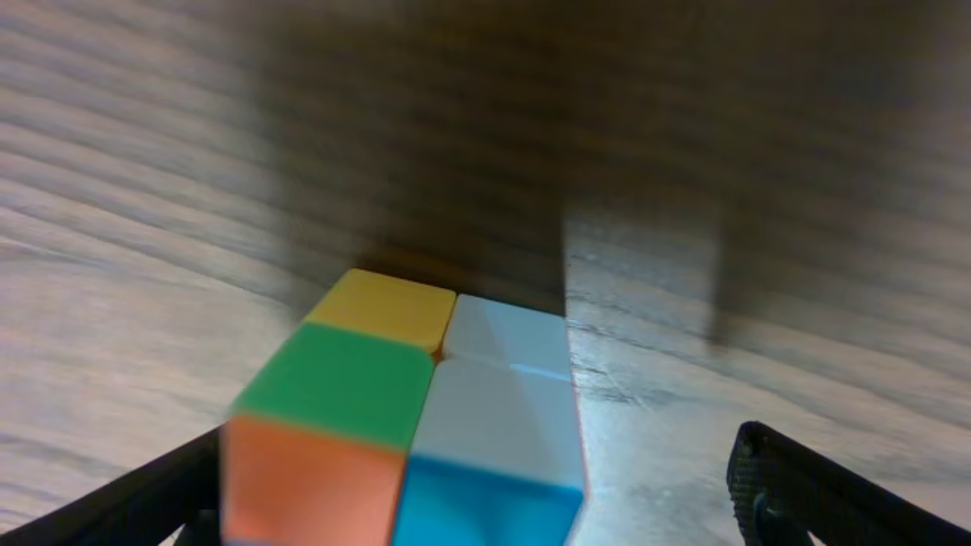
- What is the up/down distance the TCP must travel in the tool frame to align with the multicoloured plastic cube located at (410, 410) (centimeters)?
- 2.2 cm up
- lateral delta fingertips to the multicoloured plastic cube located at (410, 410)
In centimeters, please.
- 1.1 cm to the left
